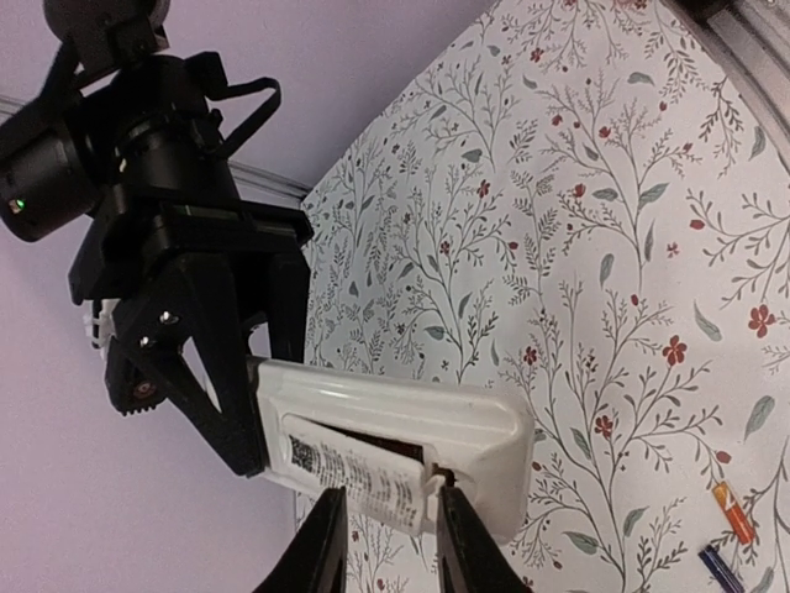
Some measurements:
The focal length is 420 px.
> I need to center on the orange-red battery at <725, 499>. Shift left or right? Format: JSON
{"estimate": "right"}
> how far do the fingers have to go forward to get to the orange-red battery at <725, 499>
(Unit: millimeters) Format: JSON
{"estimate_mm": 47}
